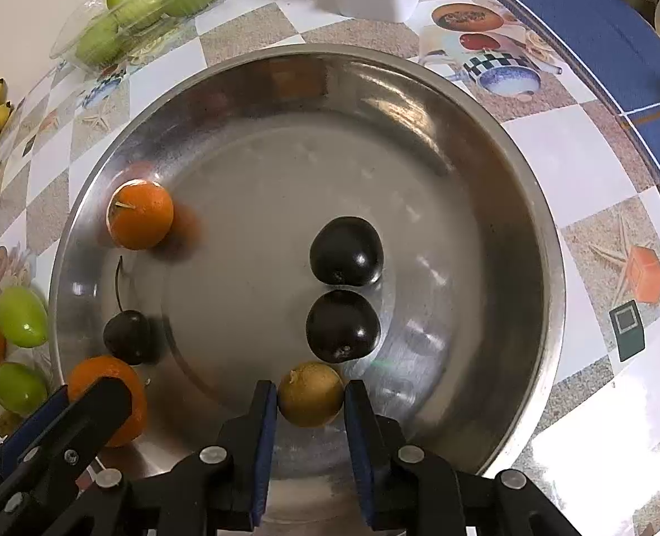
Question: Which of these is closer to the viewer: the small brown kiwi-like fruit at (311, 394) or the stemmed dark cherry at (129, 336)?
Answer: small brown kiwi-like fruit

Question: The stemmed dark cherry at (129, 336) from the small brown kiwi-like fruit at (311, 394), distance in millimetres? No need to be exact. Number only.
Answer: 95

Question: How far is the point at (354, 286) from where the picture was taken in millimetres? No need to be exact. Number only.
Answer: 144

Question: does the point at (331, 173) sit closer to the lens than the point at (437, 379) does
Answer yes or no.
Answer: No.

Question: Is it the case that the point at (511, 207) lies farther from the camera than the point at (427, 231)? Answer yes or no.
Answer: No.

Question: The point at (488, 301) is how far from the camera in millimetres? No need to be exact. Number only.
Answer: 128

